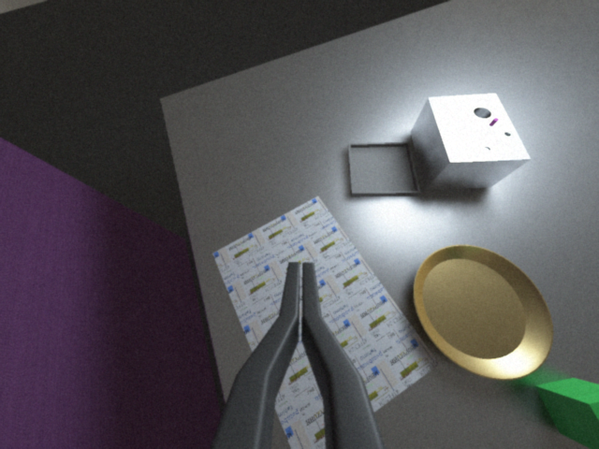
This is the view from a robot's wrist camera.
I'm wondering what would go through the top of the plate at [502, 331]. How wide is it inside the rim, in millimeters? ~163 mm.
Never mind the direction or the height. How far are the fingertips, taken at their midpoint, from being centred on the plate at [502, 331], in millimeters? ~225 mm.
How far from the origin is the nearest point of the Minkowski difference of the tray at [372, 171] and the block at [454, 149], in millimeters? ~14 mm.
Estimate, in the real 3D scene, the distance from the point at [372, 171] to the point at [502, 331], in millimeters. ~296 mm.
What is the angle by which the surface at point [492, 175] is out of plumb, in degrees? ~0°.
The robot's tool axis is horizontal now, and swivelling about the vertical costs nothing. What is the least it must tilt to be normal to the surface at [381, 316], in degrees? ~90°.
